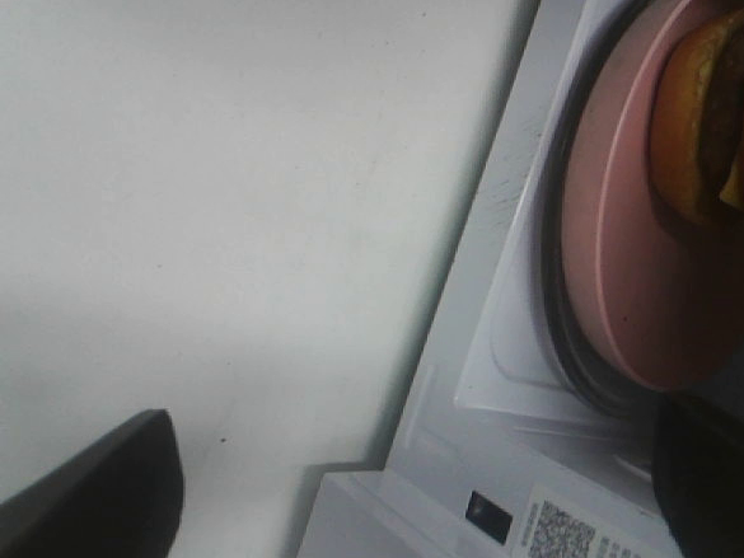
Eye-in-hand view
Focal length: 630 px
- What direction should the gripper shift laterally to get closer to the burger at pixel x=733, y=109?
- Right.
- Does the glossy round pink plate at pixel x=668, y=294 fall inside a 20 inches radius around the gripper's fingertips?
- Yes.
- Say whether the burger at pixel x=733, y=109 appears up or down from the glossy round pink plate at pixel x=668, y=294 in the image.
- Up.
